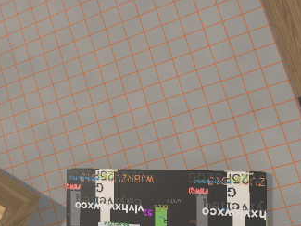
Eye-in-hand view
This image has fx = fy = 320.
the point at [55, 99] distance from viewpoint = 25 cm
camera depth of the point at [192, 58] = 25 cm
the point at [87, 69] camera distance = 25 cm
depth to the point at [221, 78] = 24 cm
